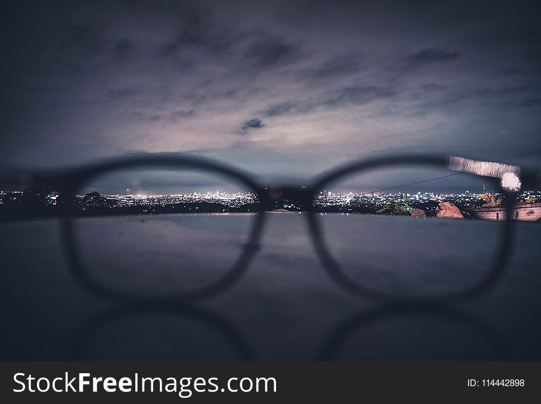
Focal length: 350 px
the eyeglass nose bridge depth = 12 centimeters
